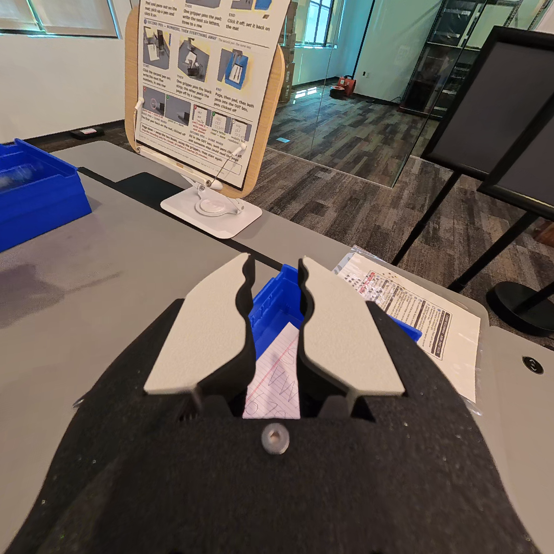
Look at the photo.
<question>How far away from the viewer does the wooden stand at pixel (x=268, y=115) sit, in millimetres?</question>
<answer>358 millimetres</answer>
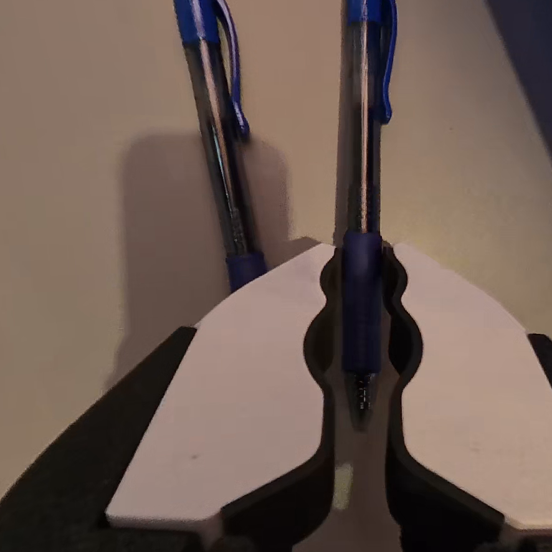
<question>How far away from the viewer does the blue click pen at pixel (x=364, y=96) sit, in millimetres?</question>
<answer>140 millimetres</answer>
